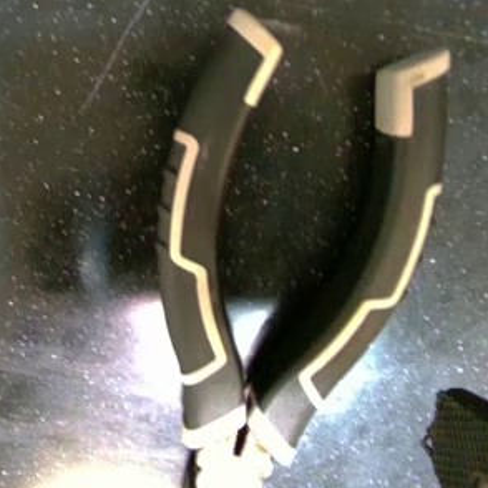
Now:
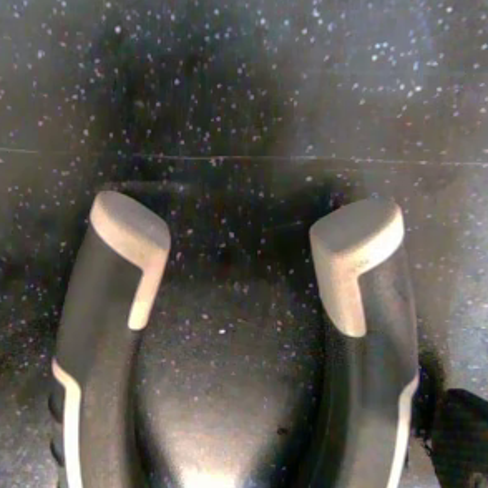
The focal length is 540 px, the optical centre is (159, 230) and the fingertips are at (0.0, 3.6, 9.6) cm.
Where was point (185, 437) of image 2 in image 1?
[250, 236]
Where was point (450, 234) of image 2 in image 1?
[479, 99]
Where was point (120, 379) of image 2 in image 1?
[228, 144]
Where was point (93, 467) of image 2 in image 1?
[194, 215]
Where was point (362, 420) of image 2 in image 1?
[395, 209]
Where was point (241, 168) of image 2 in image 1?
[334, 20]
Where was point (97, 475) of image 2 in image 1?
[195, 224]
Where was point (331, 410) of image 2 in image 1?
[371, 209]
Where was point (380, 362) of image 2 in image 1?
[417, 162]
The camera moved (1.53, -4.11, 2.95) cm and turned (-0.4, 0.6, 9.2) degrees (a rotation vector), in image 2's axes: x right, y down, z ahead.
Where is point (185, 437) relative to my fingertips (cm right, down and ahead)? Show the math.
Match in image 1: (250, 236)
Lens distortion: small
Without the rotation = (250, 236) rotated by (0.4, -0.6, -9.2) degrees = (244, 218)
Parallax in y = 218 − 437 = -219 px
Pixels from centre = 218 − 230 = -12 px
Depth = (focal length × move down − pixels from centre × move ahead) / parallax = (540 × (-4.11) − (-12) × 2.95) / (-219) = (-2219.4 − (-35.4)) / (-219) = -2184 / (-219) = 10.0 cm
Right of the camera = (x − centre x) × depth / focal length = (185 − 159) × 10.0 / 540 = 0.5 cm
Down from the camera = (y − centre y) × depth / focal length = (437 − 230) × 10.0 / 540 = 3.8 cm
From the fingertips = (right, down, depth) − fingertips = (0.5, 3.8, 10.0) − (0.0, 3.6, 9.6) = (0.5, 0.2, 0.4) cm
Is that point where the fingertips would close? yes
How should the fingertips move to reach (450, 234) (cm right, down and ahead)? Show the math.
Match in image 1: (479, 99)
Lens distortion: small
Without the rotation = (479, 99) rotated by (0.4, -0.6, -9.2) degrees = (447, 47)
Parallax in y = 47 − 234 = -187 px
Pixels from centre = 47 − 230 = -183 px
Depth = (focal length × move down − pixels from centre × move ahead) / parallax = (540 × (-4.11) − (-183) × 2.95) / (-187) = (-2219.4 − (-539.85)) / (-187) = -1679.55 / (-187) = 9.0 cm
Right of the camera = (x − centre x) × depth / focal length = (450 − 159) × 9.0 / 540 = 4.8 cm
Down from the camera = (y − centre y) × depth / focal length = (234 − 230) × 9.0 / 540 = 0.1 cm
From the fingertips = (right, down, depth) − fingertips = (4.8, 0.1, 9.0) − (0.0, 3.6, 9.6) = (4.8, -3.5, -0.6) cm
Is that point where the fingertips would close? no
